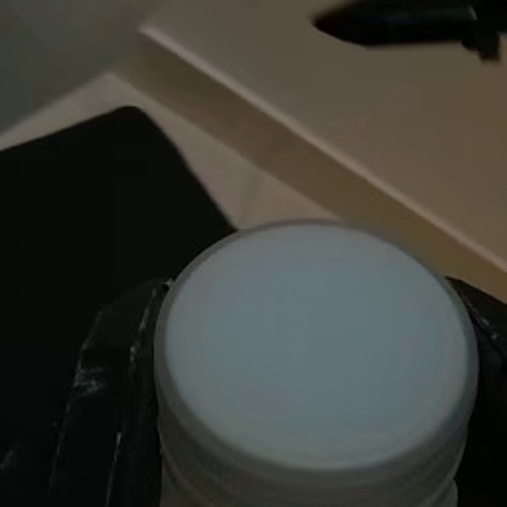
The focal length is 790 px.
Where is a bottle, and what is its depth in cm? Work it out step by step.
Location: (316, 356)
Endpoints: (163, 449), (459, 457)
Apparent size = sqrt((459 - 163)^2 + (457 - 449)^2) = 296 px
Physical size ≈ 3.1 cm
Distance from the camera = focal length * physical size / apparent size = 790 * 3.1 / 296 = 8.3 cm
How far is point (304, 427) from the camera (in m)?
0.077
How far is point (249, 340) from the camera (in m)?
0.084
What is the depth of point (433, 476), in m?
0.080
